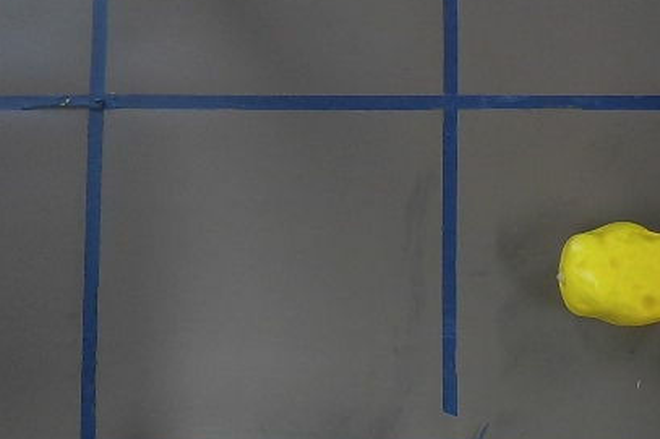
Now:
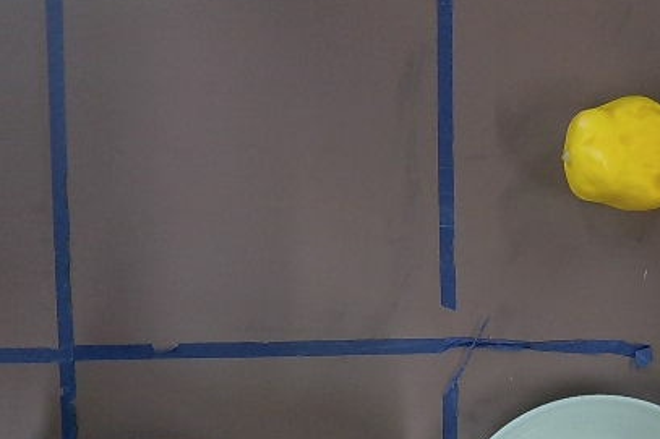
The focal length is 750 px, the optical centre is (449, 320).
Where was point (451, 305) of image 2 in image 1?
[452, 411]
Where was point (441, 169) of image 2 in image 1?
[445, 284]
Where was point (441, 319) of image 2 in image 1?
[443, 425]
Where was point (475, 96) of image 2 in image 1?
[478, 217]
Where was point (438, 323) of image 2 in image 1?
[440, 428]
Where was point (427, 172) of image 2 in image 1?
[432, 287]
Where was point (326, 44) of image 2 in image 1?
[341, 170]
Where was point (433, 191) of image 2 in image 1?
[437, 305]
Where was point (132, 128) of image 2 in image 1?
[160, 244]
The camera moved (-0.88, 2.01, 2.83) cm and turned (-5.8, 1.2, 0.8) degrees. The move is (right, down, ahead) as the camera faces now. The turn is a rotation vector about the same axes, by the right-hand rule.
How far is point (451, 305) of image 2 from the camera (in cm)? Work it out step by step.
Same point in image 1: (452, 411)
Lens distortion: small
With the camera's turn undone = (452, 411) rotated by (5.8, -1.2, -0.8) degrees = (437, 335)
Shift in y = 335 - 305 = 30 px
Pixels from centre = 335 - 320 = 15 px
Depth = (focal length * move down - pixels from centre * move ahead) / shift = (750 * 2.01 - 15 * 2.83) / 30 = (1507.5 - 42.45) / 30 = 1465.05 / 30 = 48.8 cm
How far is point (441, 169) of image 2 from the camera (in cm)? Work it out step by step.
Same point in image 1: (445, 284)
Lens distortion: small
With the camera's turn undone = (445, 284) rotated by (5.8, -1.2, -0.8) degrees = (428, 207)
Shift in y = 207 - 169 = 38 px
Pixels from centre = 207 - 320 = -113 px
Depth = (focal length * move down - pixels from centre * move ahead) / shift = (750 * 2.01 - (-113) * 2.83) / 38 = (1507.5 - (-319.79)) / 38 = 1827.29 / 38 = 48.1 cm
